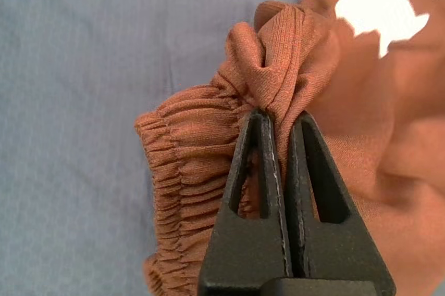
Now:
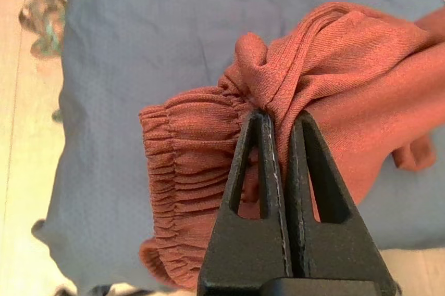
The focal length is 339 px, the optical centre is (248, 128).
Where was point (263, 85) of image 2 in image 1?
moved
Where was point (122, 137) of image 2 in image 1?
out of view
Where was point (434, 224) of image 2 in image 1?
out of view
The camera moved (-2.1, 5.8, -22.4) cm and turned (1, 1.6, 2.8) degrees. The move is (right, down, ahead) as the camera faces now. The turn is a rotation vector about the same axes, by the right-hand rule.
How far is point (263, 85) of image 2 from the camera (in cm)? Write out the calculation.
Match in image 1: it moved, so can't triangulate
Estimated depth: about 12.7 cm
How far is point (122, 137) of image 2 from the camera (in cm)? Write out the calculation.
Match in image 1: out of view, so can't triangulate
Estimated depth: about 40.7 cm
